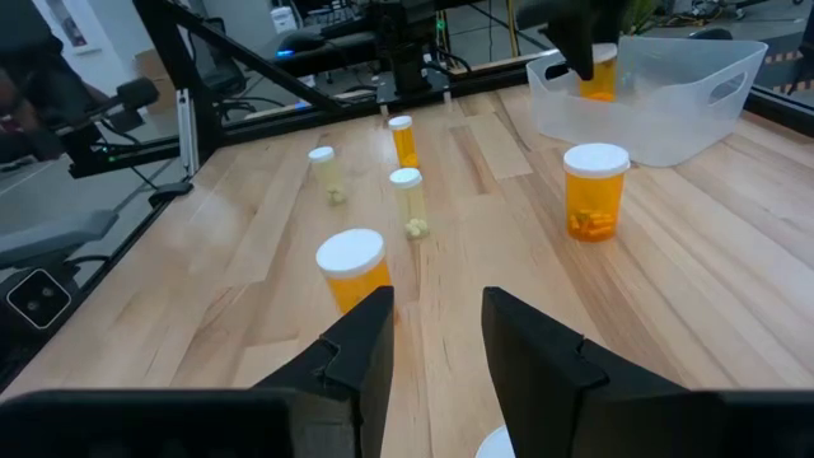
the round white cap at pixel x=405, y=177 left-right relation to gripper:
Left
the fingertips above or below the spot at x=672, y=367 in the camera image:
Above
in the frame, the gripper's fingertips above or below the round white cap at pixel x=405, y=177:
Below
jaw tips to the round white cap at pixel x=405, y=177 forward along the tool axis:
0.25 m
